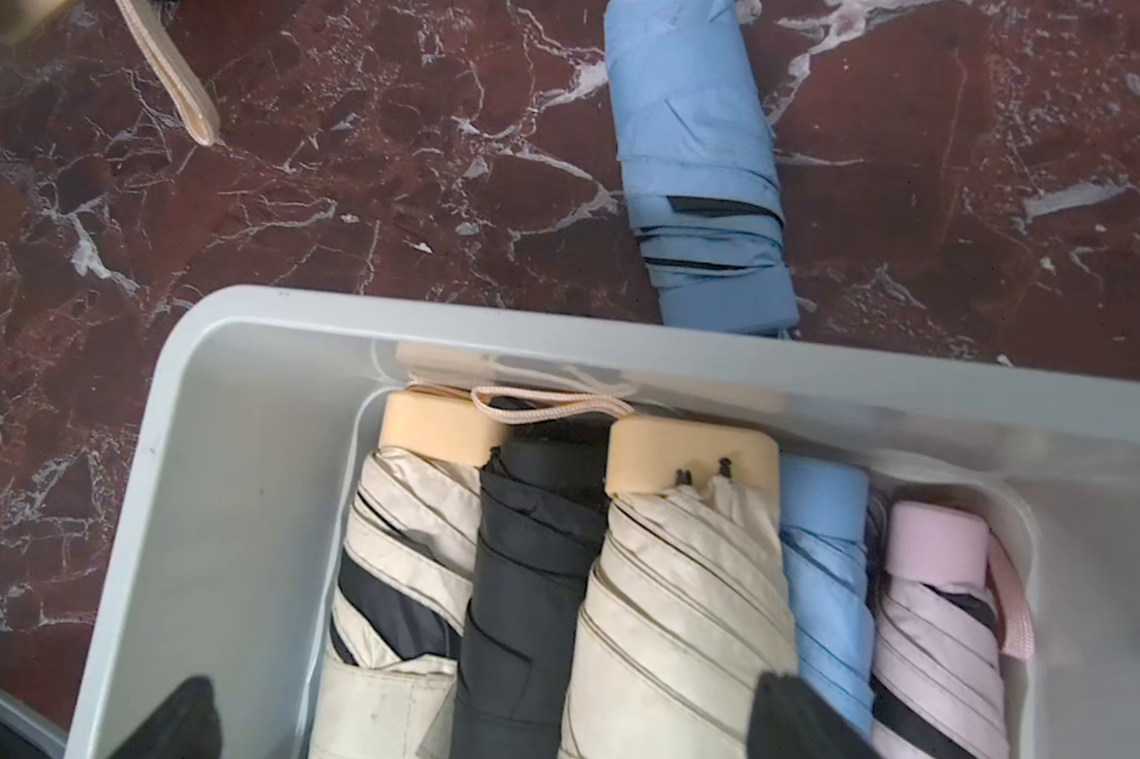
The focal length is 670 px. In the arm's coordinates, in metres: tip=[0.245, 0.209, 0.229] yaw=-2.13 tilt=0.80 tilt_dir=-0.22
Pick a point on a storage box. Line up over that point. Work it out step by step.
Storage box: pixel (220, 379)
Spot straight below the gripper: (612, 621)
Offset right in the picture ≈ -0.126 m
Offset up in the picture ≈ 0.070 m
Picture right, in the arm's axes = (cos(yaw), sin(yaw)) = (cos(-2.13), sin(-2.13)) = (-0.531, -0.848)
Picture up, in the arm's axes = (-sin(yaw), cos(yaw)) = (0.848, -0.531)
Move = offset right × picture right + offset up × picture up = -0.126 × (-0.531, -0.848) + 0.070 × (0.848, -0.531) = (0.126, 0.070) m
New position = tip + move = (0.245, 0.209) + (0.126, 0.070) = (0.371, 0.279) m
Distance to move = √(0.126² + 0.070²) = 0.144 m
Lined up before moving (within 0.02 m)? 0.144 ≥ 0.02, so no
